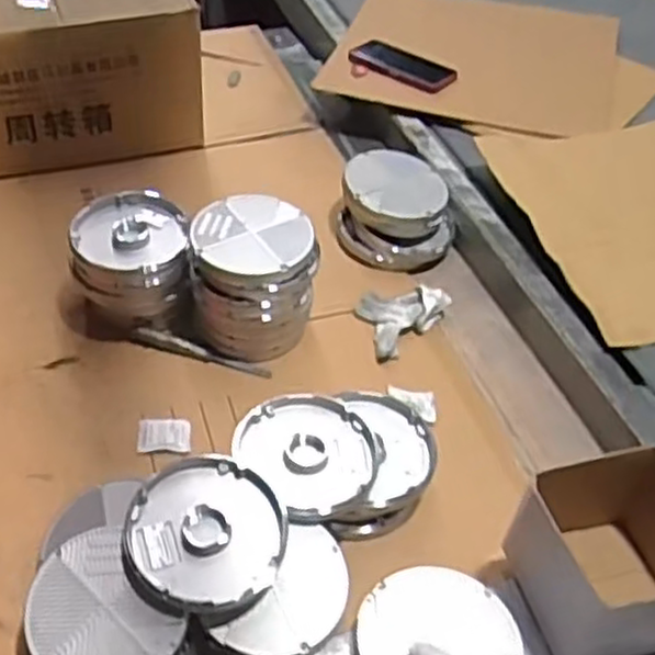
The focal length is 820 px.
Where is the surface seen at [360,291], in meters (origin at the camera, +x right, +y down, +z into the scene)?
(0.044, -0.049, 1.116)

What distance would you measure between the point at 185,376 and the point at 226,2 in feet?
6.696

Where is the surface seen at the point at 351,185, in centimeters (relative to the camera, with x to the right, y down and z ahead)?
(3.2, -19.6, 114.6)

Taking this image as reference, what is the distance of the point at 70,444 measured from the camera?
89.8 cm

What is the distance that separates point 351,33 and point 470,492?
3.299 feet

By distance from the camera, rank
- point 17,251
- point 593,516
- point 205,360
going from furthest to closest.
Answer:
point 17,251 > point 205,360 > point 593,516

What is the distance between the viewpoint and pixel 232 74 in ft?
5.112

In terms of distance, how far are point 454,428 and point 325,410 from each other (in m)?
0.203

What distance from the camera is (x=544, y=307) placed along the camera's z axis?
3.476 ft

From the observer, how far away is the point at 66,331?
1017mm

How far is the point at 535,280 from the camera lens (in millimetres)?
1094

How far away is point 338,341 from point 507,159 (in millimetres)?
422

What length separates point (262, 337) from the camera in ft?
3.268

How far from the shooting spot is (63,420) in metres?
0.924

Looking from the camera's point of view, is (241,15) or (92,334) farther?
(241,15)

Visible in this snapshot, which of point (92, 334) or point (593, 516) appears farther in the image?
point (92, 334)

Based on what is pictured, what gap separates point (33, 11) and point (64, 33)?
0.236 feet

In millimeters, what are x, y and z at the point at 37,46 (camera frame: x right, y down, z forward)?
(-409, -397, 1141)

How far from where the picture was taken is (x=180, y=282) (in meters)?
1.018

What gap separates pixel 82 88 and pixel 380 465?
2.451 ft

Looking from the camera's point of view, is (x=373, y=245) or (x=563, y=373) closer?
(x=563, y=373)

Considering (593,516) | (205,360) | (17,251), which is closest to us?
(593,516)

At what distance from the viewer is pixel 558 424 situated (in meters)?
1.017
